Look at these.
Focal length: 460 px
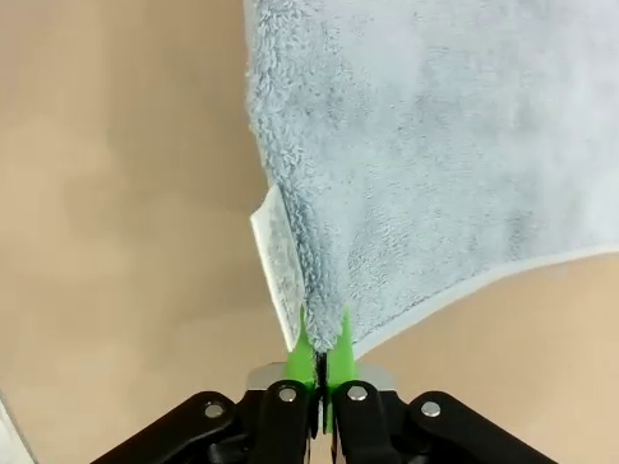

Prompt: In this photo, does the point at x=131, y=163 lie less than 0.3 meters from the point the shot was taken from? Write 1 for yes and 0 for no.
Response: 1

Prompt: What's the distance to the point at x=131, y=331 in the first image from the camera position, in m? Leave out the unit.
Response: 0.227

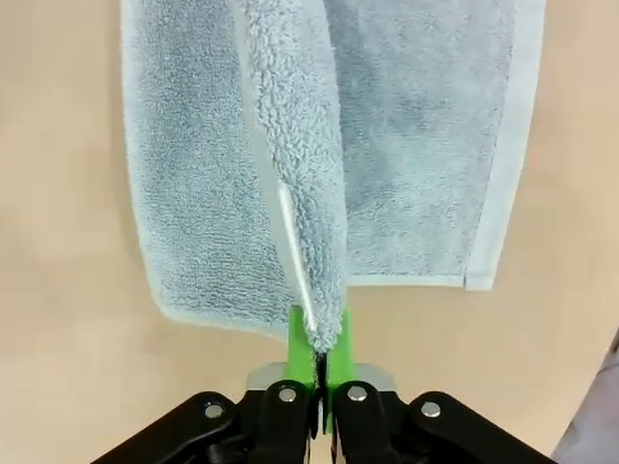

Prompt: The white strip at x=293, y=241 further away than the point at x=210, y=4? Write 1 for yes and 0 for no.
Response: 0

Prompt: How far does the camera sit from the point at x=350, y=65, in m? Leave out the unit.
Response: 0.191

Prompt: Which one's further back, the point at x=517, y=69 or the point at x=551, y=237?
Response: point at x=551, y=237

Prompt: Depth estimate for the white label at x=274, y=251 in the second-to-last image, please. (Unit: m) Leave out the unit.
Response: 0.135

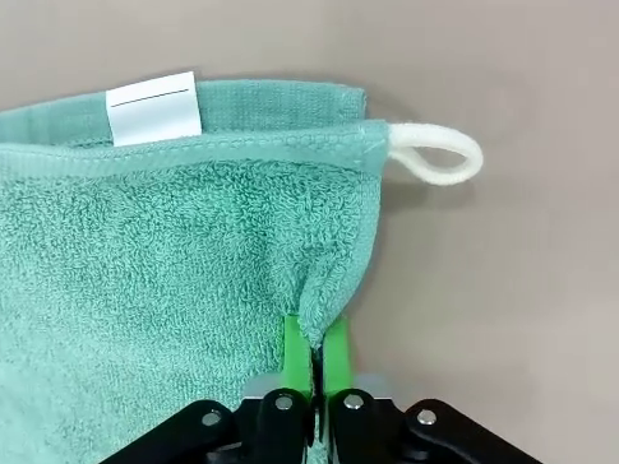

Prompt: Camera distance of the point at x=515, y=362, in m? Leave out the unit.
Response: 0.161

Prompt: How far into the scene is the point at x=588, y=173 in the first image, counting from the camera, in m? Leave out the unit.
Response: 0.218

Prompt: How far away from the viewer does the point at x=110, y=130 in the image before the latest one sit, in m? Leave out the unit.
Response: 0.192

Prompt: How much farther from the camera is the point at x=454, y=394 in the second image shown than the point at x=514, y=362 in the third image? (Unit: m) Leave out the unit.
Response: 0.126

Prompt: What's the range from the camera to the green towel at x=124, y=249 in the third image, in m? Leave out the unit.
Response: 0.141

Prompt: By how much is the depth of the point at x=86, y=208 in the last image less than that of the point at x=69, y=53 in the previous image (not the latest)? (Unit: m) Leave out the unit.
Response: 0.037

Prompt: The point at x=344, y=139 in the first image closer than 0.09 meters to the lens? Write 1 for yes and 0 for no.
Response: 0

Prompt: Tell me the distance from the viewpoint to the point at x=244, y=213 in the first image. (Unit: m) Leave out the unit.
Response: 0.208

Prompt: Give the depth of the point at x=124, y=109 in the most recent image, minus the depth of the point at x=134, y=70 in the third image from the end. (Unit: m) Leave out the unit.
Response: -0.041

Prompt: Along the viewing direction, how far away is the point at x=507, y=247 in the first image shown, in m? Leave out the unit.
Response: 0.219

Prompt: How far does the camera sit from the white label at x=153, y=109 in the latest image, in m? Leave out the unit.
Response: 0.134

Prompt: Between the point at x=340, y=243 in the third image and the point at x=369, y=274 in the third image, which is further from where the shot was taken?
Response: point at x=369, y=274 in the third image

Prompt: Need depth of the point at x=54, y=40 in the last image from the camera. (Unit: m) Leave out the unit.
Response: 0.136

